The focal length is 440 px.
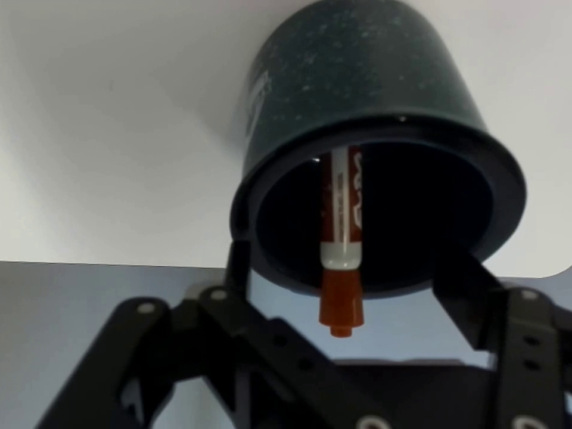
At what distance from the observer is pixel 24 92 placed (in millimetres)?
212

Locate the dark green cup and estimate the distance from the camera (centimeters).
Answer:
[372, 78], 13.4 centimeters

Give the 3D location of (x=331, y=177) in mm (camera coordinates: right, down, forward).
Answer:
(17, -14, 170)

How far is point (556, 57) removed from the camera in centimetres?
20.8

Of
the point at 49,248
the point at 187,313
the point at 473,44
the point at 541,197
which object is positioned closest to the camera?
the point at 187,313

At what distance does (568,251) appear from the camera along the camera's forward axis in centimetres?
32.6

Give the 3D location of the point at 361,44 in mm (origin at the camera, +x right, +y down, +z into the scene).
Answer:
(25, -57, 149)

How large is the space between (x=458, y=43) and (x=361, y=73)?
8.9 cm

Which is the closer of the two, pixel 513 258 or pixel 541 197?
pixel 541 197

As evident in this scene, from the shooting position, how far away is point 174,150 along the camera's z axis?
0.797ft

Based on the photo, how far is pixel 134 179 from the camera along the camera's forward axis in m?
0.258

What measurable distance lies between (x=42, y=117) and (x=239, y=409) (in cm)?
19.4

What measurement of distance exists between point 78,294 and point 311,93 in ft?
2.812

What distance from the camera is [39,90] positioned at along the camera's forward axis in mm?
212

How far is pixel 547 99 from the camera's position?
0.739ft

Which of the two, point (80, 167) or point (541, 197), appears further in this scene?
point (541, 197)

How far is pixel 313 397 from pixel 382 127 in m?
0.074

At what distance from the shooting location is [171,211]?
281 mm
